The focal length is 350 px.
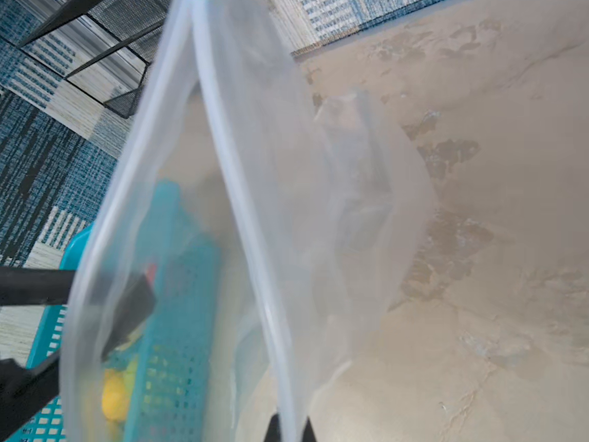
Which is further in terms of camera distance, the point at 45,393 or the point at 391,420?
the point at 391,420

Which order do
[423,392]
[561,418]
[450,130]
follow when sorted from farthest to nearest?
1. [450,130]
2. [423,392]
3. [561,418]

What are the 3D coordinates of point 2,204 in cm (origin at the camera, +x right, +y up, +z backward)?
(-51.3, 2.6, -60.2)

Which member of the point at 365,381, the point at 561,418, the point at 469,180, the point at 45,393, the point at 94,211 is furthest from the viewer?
the point at 94,211

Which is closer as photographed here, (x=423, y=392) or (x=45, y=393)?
(x=45, y=393)

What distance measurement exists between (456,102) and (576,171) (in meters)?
0.12

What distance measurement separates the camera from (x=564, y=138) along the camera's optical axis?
0.28 metres

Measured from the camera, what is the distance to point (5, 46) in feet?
2.01

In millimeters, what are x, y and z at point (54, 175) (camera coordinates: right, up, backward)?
(-462, 81, -664)

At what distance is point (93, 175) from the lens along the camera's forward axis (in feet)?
2.35

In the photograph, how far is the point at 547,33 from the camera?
0.33 meters

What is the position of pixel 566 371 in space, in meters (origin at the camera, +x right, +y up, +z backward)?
(0.171, -0.089, -0.218)

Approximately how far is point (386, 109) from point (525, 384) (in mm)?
280

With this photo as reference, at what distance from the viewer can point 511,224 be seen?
273 millimetres

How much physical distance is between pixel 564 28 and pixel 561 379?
0.916 feet

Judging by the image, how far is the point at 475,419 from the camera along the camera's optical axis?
0.763 ft

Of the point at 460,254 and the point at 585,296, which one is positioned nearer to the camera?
the point at 585,296

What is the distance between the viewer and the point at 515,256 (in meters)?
0.26

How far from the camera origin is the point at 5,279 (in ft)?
0.34

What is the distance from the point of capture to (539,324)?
9.26 inches

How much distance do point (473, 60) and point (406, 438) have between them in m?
0.33

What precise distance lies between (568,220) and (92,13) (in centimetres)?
74.4

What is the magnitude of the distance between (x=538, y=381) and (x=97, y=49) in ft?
2.68
